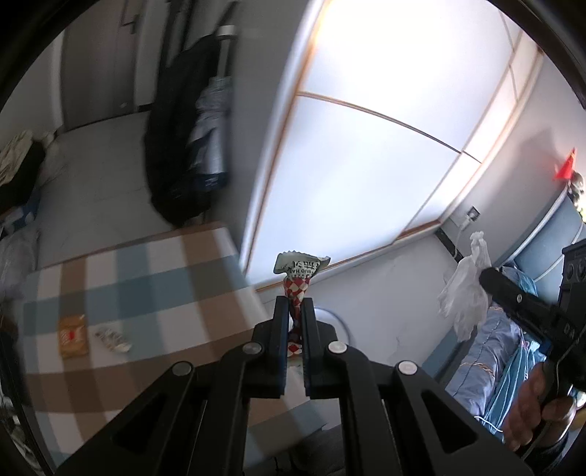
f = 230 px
Could you estimate how far point <451, 272> is from the camera? Give it in meters. No need to be exact. Answer in JSON.

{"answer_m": 1.27}

Can you tell how far point <245, 175> is from the camera? Give it in meters. No need to be exact. Answer in JSON.

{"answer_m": 0.36}

In this picture, how far from the camera is point <476, 223>? Give it in meters. No need to be exact. Answer in JSON.

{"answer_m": 1.19}

What's the distance to point <358, 195> from the camera position? Give it in meters. No need to be exact. Answer in JSON.

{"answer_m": 0.52}

